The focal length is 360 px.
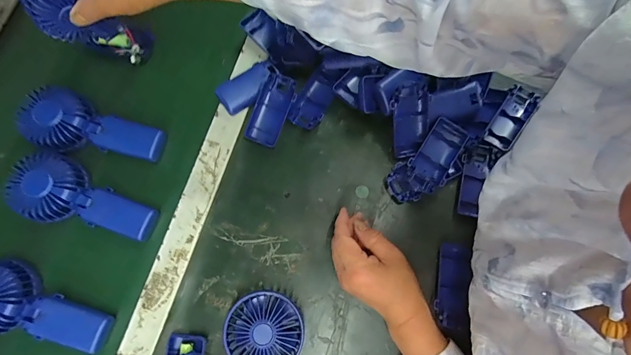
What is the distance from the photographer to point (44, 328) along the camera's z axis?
1.348 feet

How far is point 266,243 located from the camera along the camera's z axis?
451 mm

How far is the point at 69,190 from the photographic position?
438 mm

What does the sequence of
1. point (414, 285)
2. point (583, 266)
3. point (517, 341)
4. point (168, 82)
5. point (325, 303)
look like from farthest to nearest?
1. point (168, 82)
2. point (325, 303)
3. point (414, 285)
4. point (517, 341)
5. point (583, 266)

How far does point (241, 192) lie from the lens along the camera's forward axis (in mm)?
465

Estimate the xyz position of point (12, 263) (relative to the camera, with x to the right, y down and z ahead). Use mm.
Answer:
(-364, 103, 427)

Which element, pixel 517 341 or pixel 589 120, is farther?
pixel 517 341

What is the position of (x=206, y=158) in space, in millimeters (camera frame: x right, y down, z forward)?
(-144, -26, 468)

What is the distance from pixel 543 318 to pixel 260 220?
0.311m

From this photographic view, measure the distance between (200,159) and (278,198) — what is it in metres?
0.114

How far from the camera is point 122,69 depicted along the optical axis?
544 mm

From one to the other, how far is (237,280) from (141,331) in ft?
0.411

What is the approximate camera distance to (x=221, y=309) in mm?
433

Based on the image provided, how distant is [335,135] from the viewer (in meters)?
0.481

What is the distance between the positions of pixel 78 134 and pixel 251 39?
0.844 feet

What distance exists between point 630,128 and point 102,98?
625mm

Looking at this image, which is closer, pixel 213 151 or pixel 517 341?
pixel 517 341

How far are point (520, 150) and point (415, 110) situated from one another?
223mm

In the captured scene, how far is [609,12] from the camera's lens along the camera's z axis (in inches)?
7.31

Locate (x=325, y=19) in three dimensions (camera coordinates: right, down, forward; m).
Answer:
(0.009, -0.137, 0.308)

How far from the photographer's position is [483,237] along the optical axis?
0.358 metres

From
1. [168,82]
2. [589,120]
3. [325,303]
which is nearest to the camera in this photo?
[589,120]
